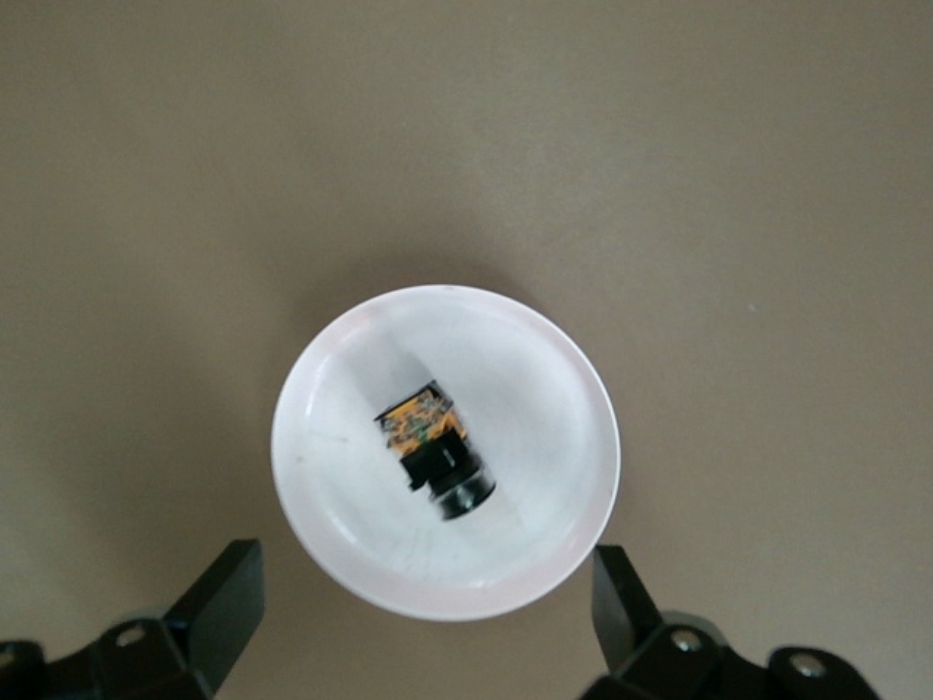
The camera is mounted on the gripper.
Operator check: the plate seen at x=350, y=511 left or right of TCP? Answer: left
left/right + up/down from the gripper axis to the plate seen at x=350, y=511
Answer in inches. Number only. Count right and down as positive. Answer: [-2.1, 1.8]
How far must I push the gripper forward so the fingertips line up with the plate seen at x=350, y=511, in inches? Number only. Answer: 5.7
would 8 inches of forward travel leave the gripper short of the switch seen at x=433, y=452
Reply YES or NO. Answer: NO
